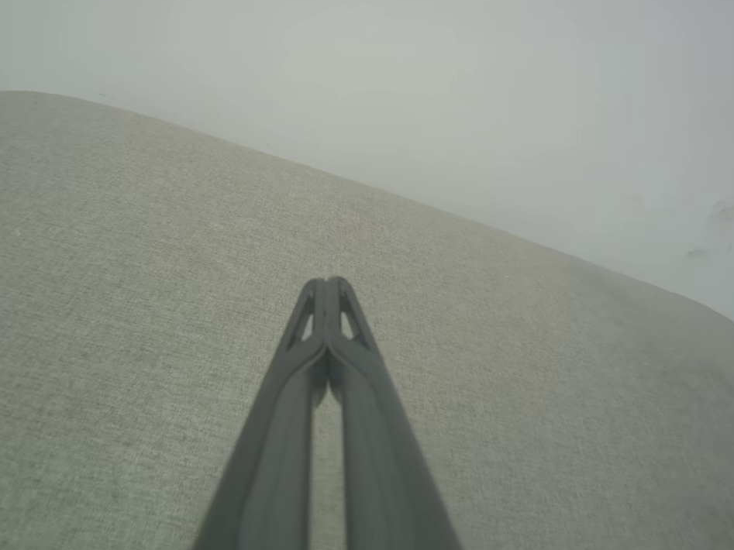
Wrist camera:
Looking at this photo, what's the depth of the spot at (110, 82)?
22.2 inches

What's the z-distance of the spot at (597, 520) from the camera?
9.0 inches

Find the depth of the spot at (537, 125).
24.0 inches

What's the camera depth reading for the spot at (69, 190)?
10.6 inches

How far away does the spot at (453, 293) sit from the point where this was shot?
13.3 inches

